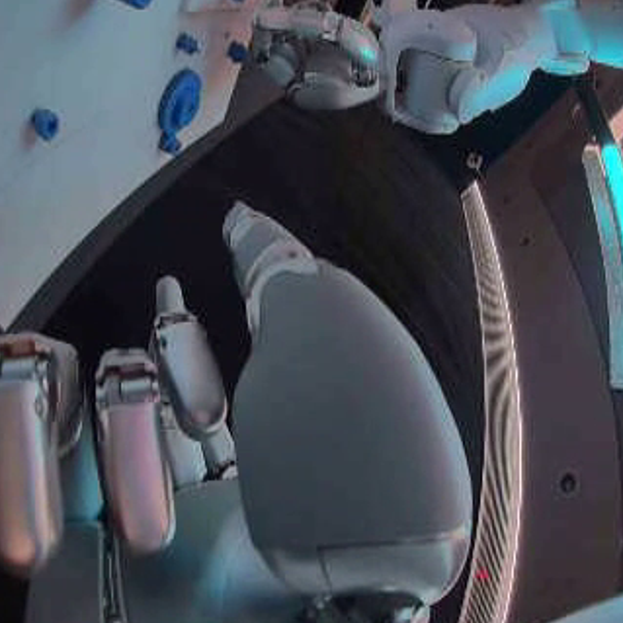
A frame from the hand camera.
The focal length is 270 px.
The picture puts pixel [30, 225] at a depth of 115 mm.
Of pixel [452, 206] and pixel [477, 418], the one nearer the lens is pixel [477, 418].
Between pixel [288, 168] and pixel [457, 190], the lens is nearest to pixel [288, 168].
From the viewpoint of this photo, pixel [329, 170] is 1178 mm away.
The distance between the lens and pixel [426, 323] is 1193 mm.
